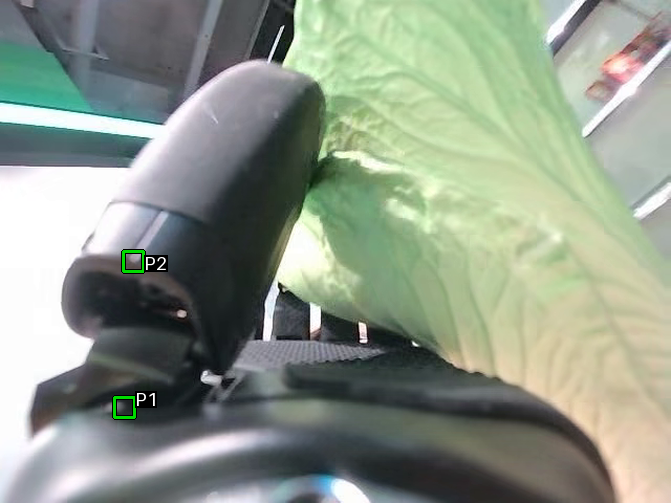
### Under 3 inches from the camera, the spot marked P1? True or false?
True.

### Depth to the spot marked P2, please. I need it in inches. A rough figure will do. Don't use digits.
Two inches.

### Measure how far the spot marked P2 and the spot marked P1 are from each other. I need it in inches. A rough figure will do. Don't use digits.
One inch.

